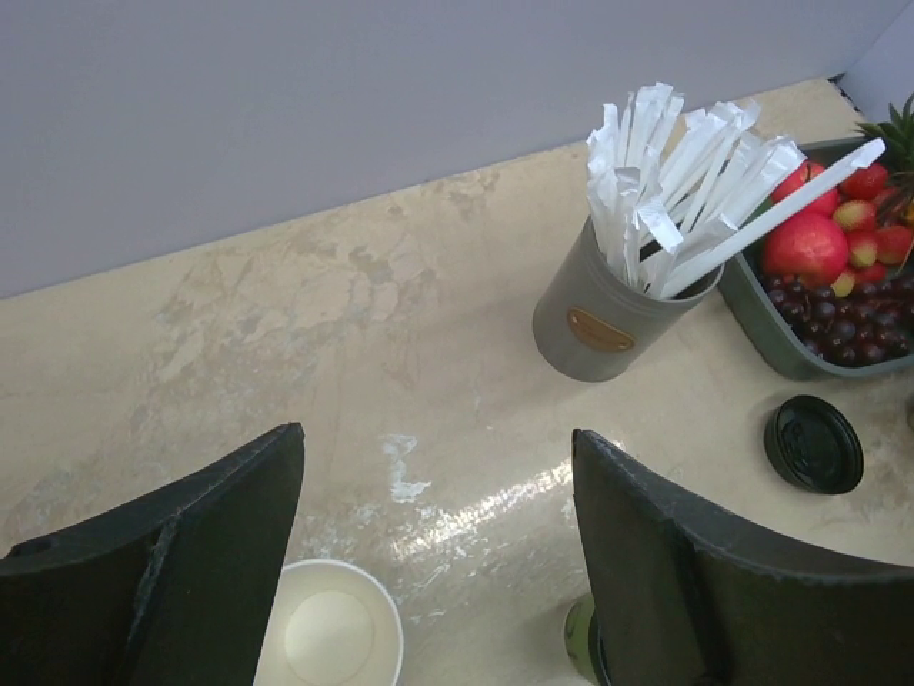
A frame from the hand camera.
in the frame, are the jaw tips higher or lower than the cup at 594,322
In the frame, the jaw tips appear lower than the cup at 594,322.
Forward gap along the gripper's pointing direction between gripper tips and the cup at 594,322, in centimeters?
22.0 centimeters from the fingertips.
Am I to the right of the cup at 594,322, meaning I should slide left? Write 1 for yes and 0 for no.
0
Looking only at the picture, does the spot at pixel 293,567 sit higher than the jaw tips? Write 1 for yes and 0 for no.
0.
